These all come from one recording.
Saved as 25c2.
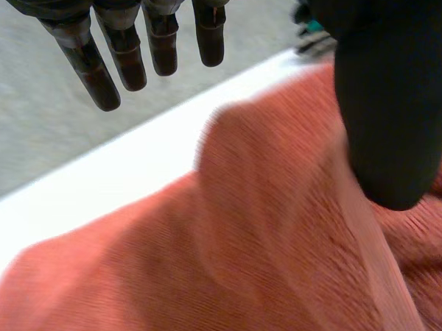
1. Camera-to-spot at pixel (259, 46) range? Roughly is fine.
86 cm
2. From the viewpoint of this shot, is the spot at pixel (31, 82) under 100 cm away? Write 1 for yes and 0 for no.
1
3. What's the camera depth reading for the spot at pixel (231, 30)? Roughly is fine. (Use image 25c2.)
80 cm
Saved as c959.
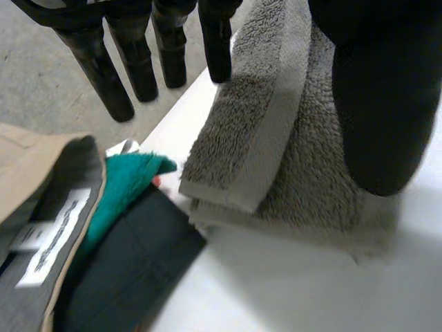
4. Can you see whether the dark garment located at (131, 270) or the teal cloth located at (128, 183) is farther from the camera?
the teal cloth
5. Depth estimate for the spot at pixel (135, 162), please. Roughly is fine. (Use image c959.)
19 cm
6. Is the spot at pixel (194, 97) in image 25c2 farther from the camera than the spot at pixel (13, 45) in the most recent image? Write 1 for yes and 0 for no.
1
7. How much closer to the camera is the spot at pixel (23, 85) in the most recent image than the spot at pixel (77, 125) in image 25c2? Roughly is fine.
16 cm
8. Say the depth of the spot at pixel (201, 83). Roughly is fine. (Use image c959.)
55 cm
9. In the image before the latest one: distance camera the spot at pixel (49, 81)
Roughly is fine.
57 cm
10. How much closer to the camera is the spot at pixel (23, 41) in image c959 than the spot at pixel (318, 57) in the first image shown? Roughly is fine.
18 cm
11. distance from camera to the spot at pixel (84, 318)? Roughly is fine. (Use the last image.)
14 cm
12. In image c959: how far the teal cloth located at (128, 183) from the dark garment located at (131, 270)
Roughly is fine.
6 cm
